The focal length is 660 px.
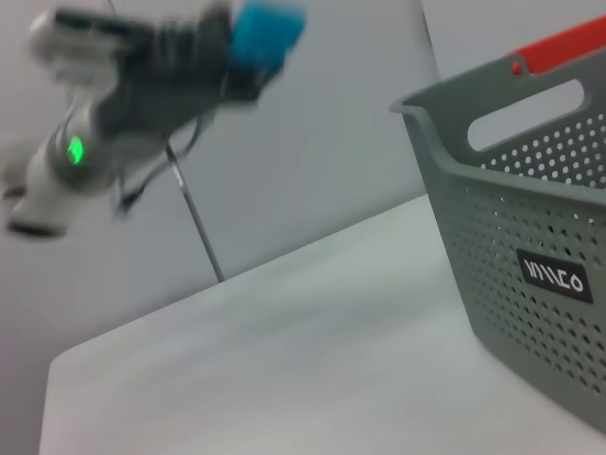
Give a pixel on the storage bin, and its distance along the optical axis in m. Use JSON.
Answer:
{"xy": [543, 281], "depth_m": 0.369}

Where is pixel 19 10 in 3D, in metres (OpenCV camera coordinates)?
(-0.317, -0.243, 0.750)

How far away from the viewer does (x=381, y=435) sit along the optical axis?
45.6 cm

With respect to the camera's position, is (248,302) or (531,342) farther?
(248,302)

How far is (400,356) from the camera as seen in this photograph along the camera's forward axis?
544mm

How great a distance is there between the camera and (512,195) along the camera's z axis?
361 mm

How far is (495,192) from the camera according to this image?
0.38 m

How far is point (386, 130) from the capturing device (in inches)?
35.65

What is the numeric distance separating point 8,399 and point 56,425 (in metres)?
0.25

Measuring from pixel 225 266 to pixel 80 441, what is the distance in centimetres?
33.3

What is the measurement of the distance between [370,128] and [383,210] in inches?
4.68

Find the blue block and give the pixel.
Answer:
(266, 29)

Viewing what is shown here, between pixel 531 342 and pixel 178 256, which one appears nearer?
pixel 531 342

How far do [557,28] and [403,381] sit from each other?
40.2 centimetres

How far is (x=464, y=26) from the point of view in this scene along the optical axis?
80.7 cm

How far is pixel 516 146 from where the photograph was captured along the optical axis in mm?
538

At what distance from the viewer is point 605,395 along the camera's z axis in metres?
0.36

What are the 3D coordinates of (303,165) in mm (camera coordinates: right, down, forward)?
(1, -83, 885)
